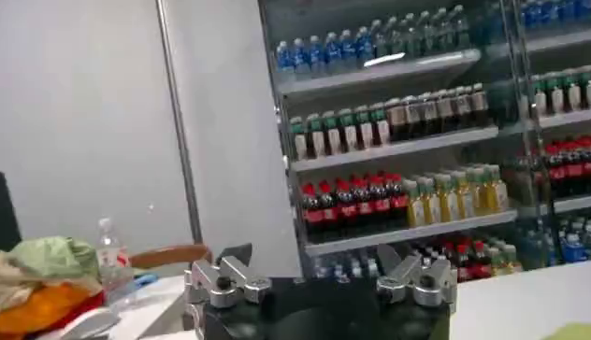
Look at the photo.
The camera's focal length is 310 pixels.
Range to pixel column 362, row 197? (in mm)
1309 mm
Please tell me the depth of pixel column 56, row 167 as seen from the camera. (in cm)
191.3 cm
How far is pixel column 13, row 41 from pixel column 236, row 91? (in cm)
142.3 cm
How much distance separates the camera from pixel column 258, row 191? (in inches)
73.2 in
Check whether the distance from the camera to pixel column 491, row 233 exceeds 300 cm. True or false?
false
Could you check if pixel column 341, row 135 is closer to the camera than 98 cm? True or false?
false
